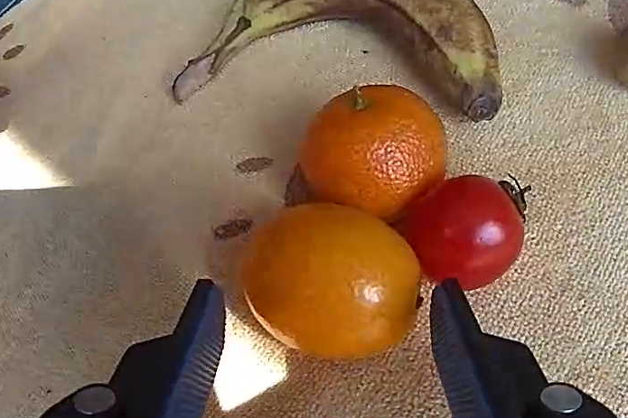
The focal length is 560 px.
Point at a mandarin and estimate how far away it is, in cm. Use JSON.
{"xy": [372, 149], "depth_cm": 14.3}
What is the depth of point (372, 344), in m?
0.122
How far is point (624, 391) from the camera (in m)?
0.115
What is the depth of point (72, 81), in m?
0.242
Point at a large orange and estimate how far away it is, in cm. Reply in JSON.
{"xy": [332, 280], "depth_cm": 12.2}
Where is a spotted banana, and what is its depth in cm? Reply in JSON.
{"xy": [375, 7], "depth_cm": 19.5}
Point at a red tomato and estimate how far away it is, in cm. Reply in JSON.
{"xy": [465, 230], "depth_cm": 13.0}
